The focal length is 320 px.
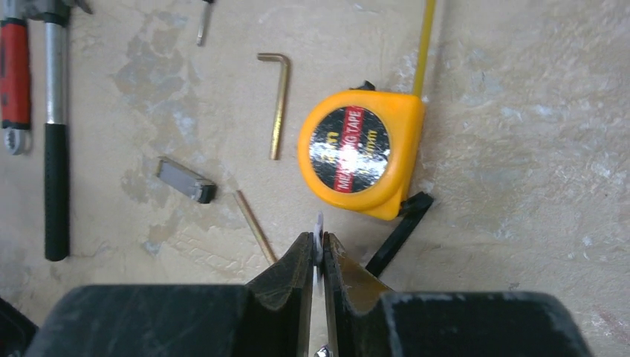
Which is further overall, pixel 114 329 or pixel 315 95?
pixel 315 95

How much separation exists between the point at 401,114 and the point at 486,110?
0.126ft

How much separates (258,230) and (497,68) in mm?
152

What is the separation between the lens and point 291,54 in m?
0.184

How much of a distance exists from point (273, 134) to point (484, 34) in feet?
0.381

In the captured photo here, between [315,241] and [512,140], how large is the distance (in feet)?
0.308

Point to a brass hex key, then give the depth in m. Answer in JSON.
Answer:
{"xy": [278, 103], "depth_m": 0.187}

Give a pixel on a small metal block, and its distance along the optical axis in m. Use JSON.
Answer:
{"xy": [185, 180], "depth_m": 0.216}

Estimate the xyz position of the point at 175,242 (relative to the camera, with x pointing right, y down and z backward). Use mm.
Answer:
(-107, 44, -237)

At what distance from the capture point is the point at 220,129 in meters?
0.212

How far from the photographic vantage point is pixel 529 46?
0.132 metres

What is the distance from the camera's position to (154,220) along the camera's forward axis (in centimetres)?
24.8

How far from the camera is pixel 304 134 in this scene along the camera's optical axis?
6.29 inches

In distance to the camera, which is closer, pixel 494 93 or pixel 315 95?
pixel 494 93

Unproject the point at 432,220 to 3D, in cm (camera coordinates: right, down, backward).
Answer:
(5.3, 1.8, -15.4)

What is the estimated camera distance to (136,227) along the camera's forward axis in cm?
25.9

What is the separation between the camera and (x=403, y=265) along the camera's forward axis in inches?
6.34

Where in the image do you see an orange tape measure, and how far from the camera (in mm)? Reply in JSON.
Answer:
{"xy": [362, 152], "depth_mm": 146}

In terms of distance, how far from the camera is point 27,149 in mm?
336

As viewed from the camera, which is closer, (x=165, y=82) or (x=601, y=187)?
(x=601, y=187)
